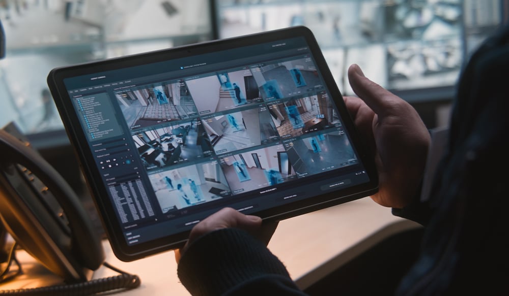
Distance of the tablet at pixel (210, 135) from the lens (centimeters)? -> 73.2 centimeters
